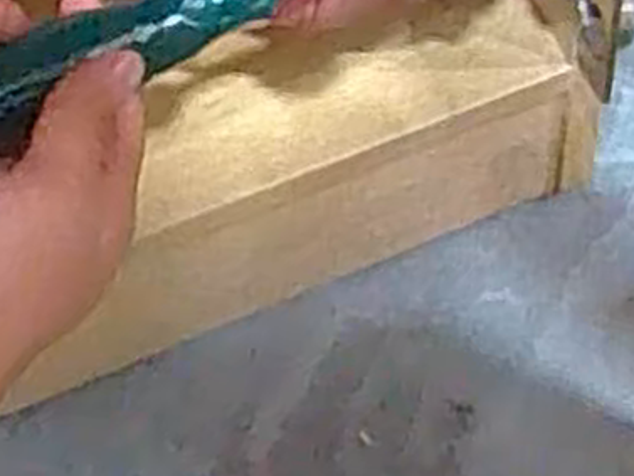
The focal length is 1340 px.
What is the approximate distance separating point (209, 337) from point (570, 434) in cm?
15.1

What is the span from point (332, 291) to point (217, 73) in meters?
0.111

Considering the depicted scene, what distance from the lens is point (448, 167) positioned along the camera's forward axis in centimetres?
52.2

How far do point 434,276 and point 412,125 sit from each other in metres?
0.097

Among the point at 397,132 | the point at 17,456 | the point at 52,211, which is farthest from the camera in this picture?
the point at 17,456

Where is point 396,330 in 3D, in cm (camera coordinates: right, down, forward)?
(3.3, 3.8, 55.5)

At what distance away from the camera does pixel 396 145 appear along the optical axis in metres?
0.493

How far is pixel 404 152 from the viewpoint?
0.498 m

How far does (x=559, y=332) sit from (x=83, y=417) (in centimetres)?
19.3

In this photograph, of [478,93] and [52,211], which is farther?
[478,93]

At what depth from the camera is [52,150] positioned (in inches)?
13.92

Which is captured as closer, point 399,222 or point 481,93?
point 481,93

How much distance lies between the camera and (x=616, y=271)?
1.849 feet

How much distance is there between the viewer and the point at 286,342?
554 millimetres

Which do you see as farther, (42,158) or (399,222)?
(399,222)

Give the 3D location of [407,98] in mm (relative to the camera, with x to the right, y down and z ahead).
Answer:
(33, -51, 493)

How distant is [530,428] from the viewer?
21.02 inches

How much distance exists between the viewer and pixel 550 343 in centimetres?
54.9

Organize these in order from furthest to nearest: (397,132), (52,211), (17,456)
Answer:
(17,456) > (397,132) > (52,211)

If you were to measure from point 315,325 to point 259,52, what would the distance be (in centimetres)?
11.9

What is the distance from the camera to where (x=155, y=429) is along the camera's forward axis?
1.781 feet

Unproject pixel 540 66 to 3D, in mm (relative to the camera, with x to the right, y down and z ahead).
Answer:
(83, -64, 493)

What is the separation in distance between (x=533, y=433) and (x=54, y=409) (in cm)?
18.9
